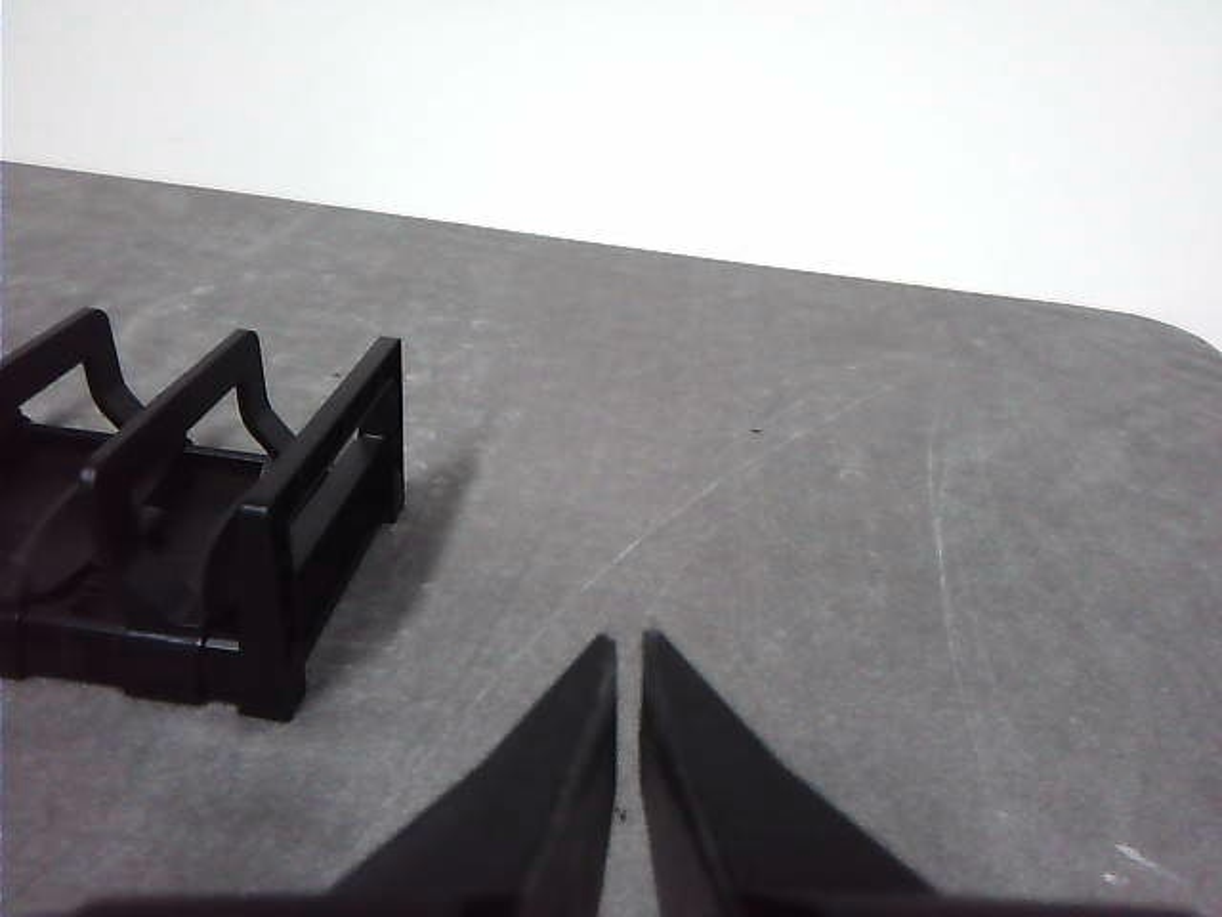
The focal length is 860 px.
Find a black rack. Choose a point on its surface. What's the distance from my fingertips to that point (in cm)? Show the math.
Where the fingertips would meet: at (633, 662), depth: about 12.3 cm
Black rack: at (176, 572), depth: about 28.0 cm
Ahead = object depth - fingertip depth = 28.0 - 12.3 = 15.7 cm
Right of the fingertips: about -14.6 cm
Down from the fingertips: about 0.8 cm
Distance = sqrt(ahead^2 + right^2 + down^2) = sqrt(15.7^2 + (-14.6)^2 + 0.8^2) = 21.5 cm
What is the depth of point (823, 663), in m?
0.315
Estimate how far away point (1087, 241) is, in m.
0.699
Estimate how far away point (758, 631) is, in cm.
32.6
